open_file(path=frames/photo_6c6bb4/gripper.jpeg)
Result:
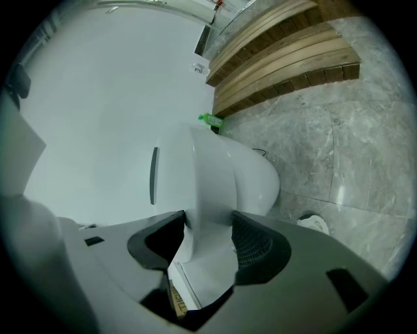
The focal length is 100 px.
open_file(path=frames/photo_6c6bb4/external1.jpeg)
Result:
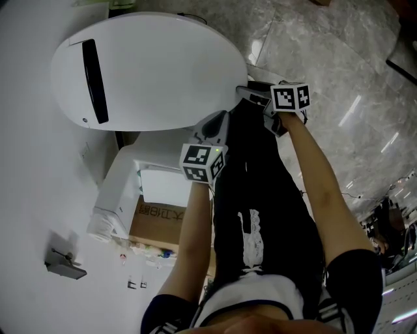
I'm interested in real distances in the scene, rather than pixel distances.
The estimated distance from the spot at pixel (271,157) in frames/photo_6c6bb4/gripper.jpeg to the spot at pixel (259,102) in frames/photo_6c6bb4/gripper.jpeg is 35.8 cm.
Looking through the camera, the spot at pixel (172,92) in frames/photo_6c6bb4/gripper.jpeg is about 65.4 cm away.
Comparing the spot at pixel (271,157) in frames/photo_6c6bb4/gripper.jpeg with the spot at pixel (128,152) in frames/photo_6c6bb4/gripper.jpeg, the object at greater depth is the spot at pixel (128,152) in frames/photo_6c6bb4/gripper.jpeg.
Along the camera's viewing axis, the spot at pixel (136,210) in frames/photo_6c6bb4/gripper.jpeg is 59.9 cm out.
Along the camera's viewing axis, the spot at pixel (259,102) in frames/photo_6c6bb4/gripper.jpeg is 51.4 cm out.
